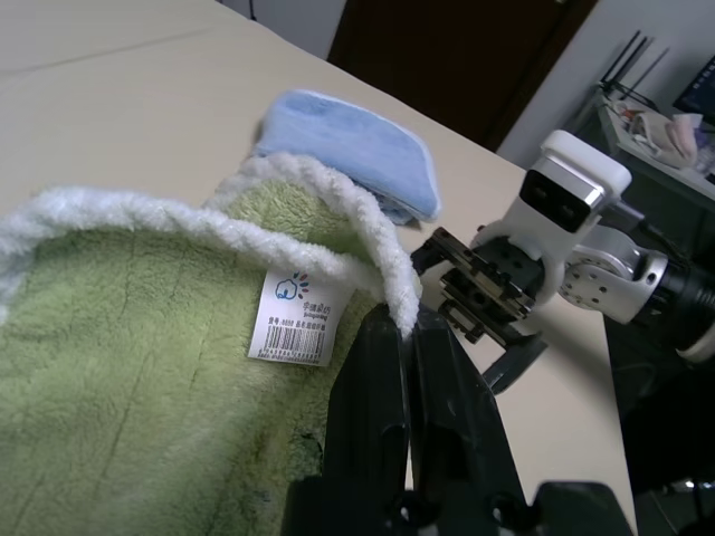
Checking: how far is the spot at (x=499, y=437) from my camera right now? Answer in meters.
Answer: The depth is 0.075 m.
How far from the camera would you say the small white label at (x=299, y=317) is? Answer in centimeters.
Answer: I'd estimate 14.2 cm.
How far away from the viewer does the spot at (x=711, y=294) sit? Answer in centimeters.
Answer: The spot at (x=711, y=294) sits about 30.8 cm away.
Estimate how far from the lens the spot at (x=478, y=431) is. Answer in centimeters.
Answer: Close to 7.5 cm.
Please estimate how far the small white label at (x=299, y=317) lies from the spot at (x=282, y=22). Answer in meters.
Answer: Close to 2.266 m.
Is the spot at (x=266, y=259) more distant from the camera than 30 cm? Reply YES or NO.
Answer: NO
